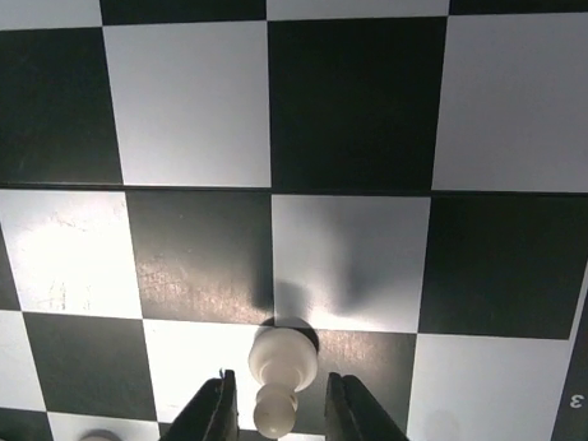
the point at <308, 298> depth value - 0.110 m
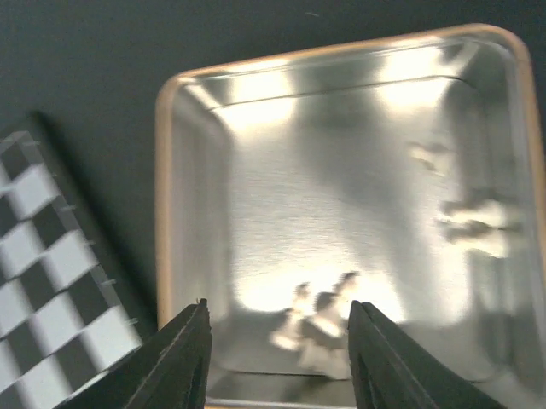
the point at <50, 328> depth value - 0.237 m
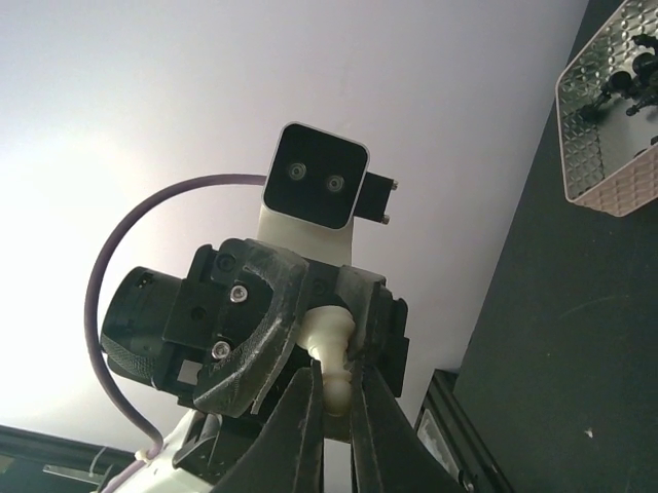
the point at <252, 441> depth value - 0.247 m
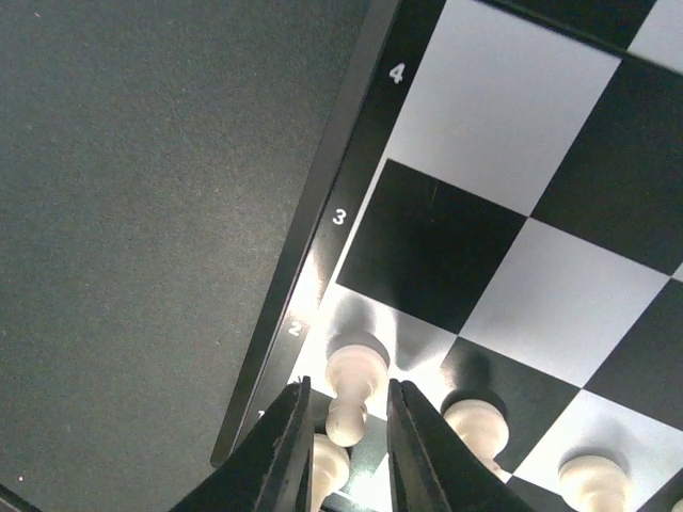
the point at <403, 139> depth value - 0.085 m
